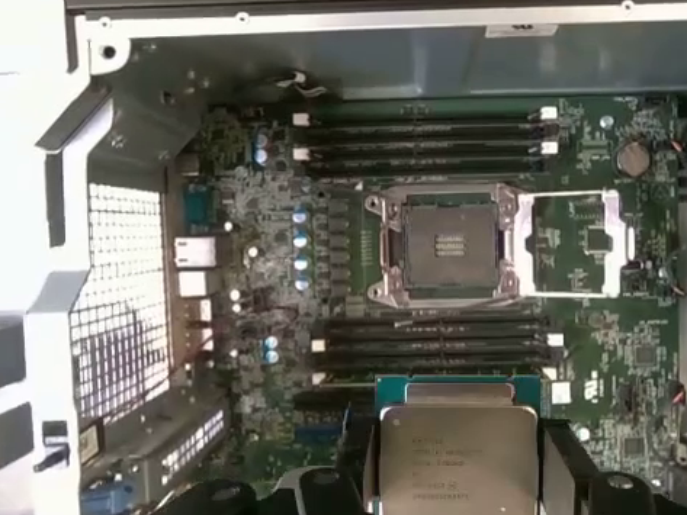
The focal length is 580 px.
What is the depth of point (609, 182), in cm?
35.4
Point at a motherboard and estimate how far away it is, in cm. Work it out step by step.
Position in the image: (459, 238)
Endpoints: (218, 295), (679, 293)
Span in pixels = √((679 − 218)² + (295 − 293)²) = 461 px
Physical span ≈ 28.1 cm
Distance from the camera = focal length × physical span / span in pixels = 580 × 28.1 / 461 = 35.4 cm
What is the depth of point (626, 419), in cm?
36.3
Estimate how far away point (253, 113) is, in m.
0.35
